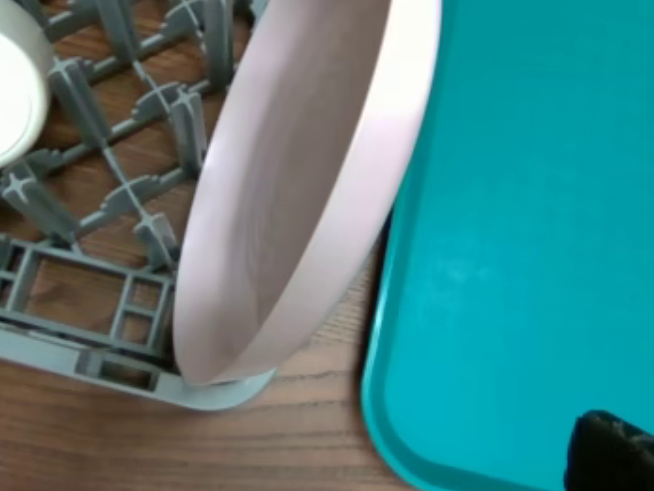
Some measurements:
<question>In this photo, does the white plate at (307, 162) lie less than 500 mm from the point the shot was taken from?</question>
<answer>yes</answer>
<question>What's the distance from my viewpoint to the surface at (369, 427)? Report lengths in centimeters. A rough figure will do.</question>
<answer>30 cm</answer>
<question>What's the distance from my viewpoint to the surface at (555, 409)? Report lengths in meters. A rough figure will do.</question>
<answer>0.33 m</answer>
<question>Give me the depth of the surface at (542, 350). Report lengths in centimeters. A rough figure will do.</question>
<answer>34 cm</answer>
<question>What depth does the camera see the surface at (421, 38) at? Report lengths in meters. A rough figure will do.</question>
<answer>0.15 m</answer>
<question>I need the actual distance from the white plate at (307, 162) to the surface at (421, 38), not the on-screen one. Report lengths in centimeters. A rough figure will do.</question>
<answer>10 cm</answer>
